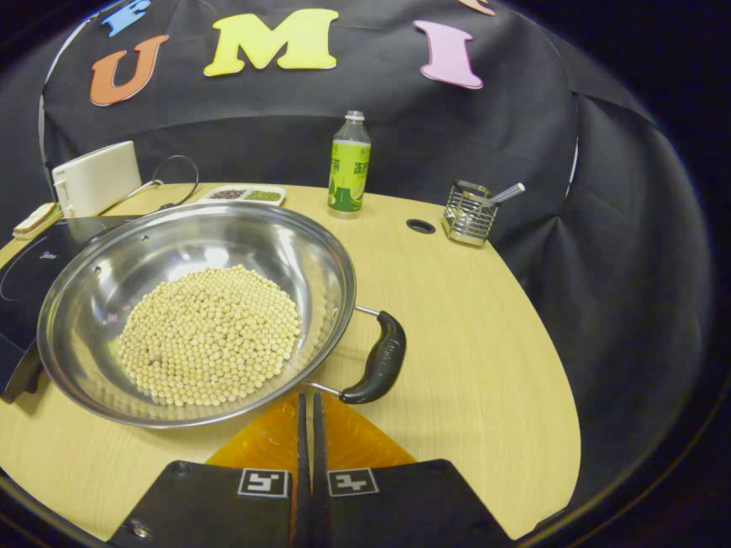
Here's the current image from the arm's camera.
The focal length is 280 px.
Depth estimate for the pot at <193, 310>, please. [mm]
Approximately 218 mm.
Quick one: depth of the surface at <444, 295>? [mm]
The depth is 336 mm.
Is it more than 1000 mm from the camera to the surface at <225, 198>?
No
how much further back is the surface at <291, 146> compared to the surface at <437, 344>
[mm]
373 mm, approximately.
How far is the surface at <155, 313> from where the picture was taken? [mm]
It's about 202 mm away.
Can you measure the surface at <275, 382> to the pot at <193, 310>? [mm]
That's roughly 118 mm.
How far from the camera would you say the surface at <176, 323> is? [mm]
The camera is 202 mm from the surface at <176, 323>.
